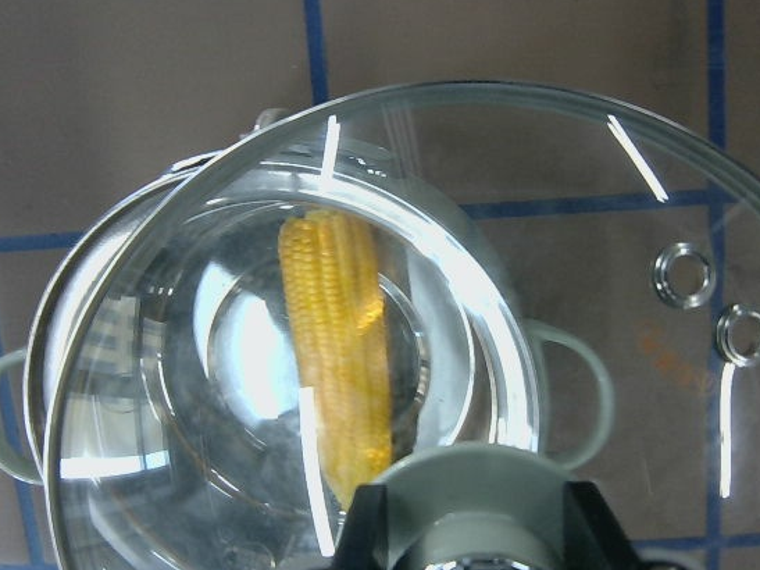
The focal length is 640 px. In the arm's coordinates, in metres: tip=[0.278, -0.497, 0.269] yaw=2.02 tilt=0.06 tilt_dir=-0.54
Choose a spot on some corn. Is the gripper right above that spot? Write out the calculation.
Corn: pixel (325, 246)
Spot straight below the gripper: (474, 518)
Error right in the picture ≈ -0.060 m
Error up in the picture ≈ 0.060 m
Picture right, in the arm's axes = (cos(yaw), sin(yaw)) = (cos(2.02), sin(2.02)) = (-0.434, 0.901)
Picture up, in the arm's axes = (-sin(yaw), cos(yaw)) = (-0.901, -0.434)
Move = error right × picture right + error up × picture up = -0.060 × (-0.434, 0.901) + 0.060 × (-0.901, -0.434) = (-0.028, -0.080) m
Target = tip + move = (0.278, -0.497) + (-0.028, -0.080) = (0.250, -0.577) m
Length of the move = √((-0.028)² + (-0.080)²) = 0.085 m
Lined up (within 0.02 m)? 0.085 ≥ 0.02, so no
